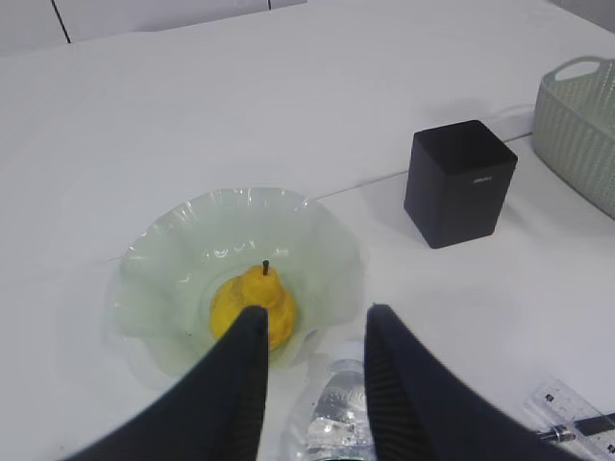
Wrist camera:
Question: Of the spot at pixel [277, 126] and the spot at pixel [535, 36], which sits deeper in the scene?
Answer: the spot at pixel [535, 36]

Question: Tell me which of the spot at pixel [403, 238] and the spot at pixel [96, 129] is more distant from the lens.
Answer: the spot at pixel [96, 129]

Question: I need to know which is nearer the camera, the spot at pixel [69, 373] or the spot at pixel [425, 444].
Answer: the spot at pixel [425, 444]

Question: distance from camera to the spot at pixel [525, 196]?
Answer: 552mm

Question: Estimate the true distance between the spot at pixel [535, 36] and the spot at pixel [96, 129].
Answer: 744mm

